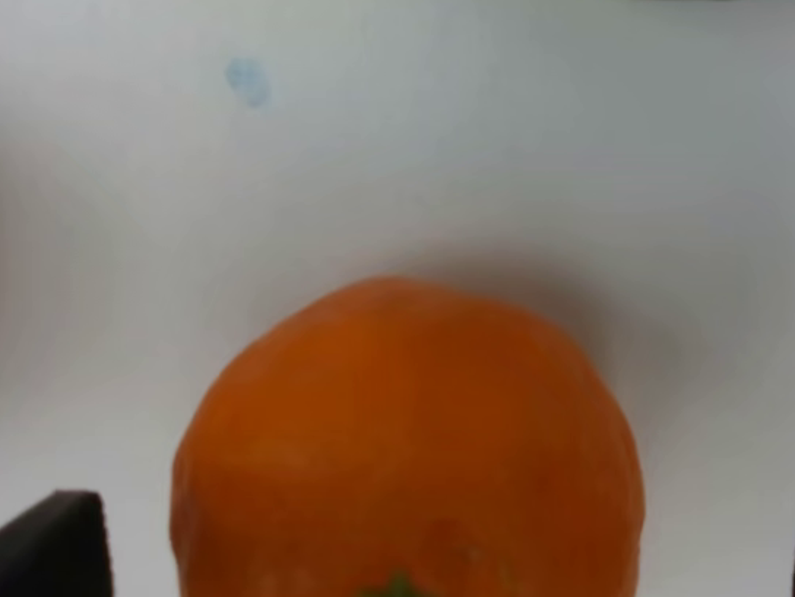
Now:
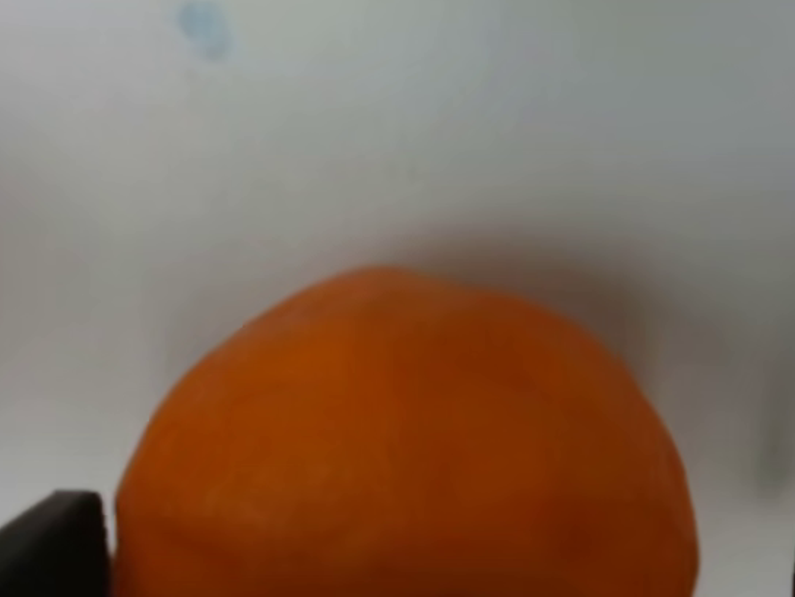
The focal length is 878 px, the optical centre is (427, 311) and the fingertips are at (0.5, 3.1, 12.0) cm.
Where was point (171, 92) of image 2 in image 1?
[218, 133]
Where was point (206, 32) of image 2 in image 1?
[249, 85]
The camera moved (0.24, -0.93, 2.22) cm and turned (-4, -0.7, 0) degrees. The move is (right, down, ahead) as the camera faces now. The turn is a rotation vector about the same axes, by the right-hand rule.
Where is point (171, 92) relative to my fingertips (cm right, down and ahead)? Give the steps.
Match in image 1: (218, 133)
Lens distortion: small
Without the rotation = (218, 133) rotated by (4, 0.7, 0) degrees = (226, 69)
Parallax in x = 226 - 171 = 55 px
Pixels from centre = 226 - 427 = -201 px
Depth = (focal length * move right - pixels from centre * move ahead) / parallax = (878 * 0.24 - (-201) * 2.22) / 55 = (210.72 - (-446.22)) / 55 = 656.94 / 55 = 11.9 cm
Right of the camera = (x - centre x) * depth / focal length = (171 - 427) * 11.9 / 878 = -3.5 cm
Down from the camera = (y - centre y) * depth / focal length = (92 - 311) * 11.9 / 878 = -3.0 cm
Offset = (right, down, depth) - fingertips = (-3.5, -3.0, 11.9) - (0.5, 3.1, 12.0) = (-4.0, -6.1, -0.1) cm
Is that point where the fingertips would close? no
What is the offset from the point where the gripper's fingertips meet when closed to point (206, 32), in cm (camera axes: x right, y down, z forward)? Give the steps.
Match in image 1: (249, 85)
Lens distortion: small
Without the rotation = (249, 85) rotated by (4, 0.7, 0) degrees = (257, 19)
Parallax in x = 257 - 206 = 51 px
Pixels from centre = 257 - 427 = -170 px
Depth = (focal length * move right - pixels from centre * move ahead) / parallax = (878 * 0.24 - (-170) * 2.22) / 51 = (210.72 - (-377.4)) / 51 = 588.12 / 51 = 11.5 cm
Right of the camera = (x - centre x) * depth / focal length = (206 - 427) * 11.5 / 878 = -2.9 cm
Down from the camera = (y - centre y) * depth / focal length = (32 - 311) * 11.5 / 878 = -3.7 cm
Offset = (right, down, depth) - fingertips = (-2.9, -3.7, 11.5) - (0.5, 3.1, 12.0) = (-3.4, -6.8, -0.5) cm
Is that point where the fingertips would close? no
